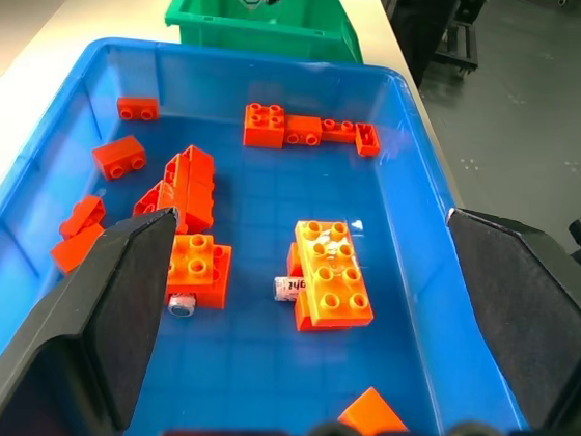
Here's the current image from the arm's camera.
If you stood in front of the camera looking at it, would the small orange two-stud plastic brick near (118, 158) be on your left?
no

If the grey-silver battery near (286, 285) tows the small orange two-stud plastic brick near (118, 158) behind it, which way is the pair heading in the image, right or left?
right

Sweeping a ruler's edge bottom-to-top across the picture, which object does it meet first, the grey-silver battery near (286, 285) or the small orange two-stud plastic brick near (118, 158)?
the grey-silver battery

